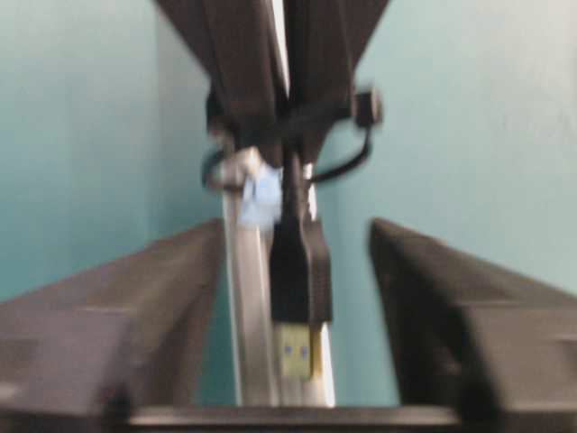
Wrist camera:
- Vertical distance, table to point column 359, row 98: 10cm.
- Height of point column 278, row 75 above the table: 8cm.
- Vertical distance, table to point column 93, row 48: 0cm.
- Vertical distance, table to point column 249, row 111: 9cm.
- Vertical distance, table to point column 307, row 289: 7cm.
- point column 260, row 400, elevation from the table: 2cm.
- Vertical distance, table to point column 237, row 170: 4cm.
